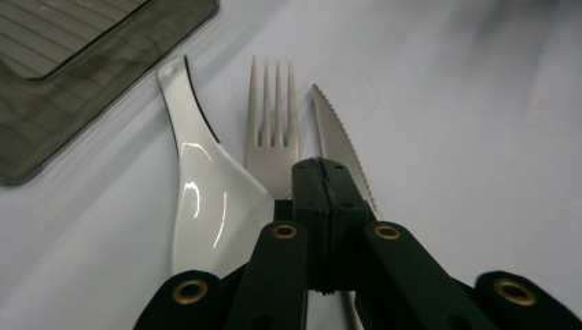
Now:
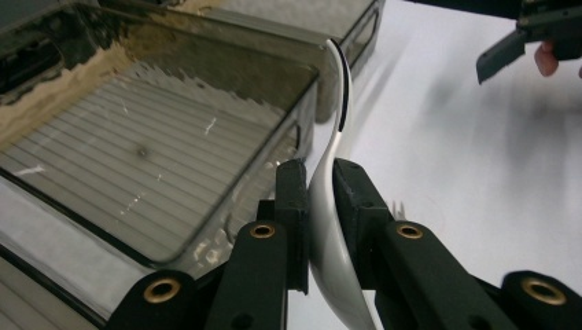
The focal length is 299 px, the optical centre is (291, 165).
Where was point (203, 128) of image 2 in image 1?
out of view
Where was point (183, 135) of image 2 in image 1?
out of view
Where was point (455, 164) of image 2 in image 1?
[406, 39]
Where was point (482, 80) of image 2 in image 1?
out of view
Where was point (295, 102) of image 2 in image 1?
out of view
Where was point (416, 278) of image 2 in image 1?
on the gripper
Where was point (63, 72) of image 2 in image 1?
out of view
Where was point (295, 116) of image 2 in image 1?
out of view
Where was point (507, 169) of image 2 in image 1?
[474, 50]
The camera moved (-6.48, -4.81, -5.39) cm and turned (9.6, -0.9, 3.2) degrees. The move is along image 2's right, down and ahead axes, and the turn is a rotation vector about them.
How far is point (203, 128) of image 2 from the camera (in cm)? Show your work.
Same point in image 1: out of view, so can't triangulate
Depth by eye ~ 27.3 cm
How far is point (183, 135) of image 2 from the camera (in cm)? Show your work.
Same point in image 1: out of view, so can't triangulate
Depth by eye ~ 26.7 cm
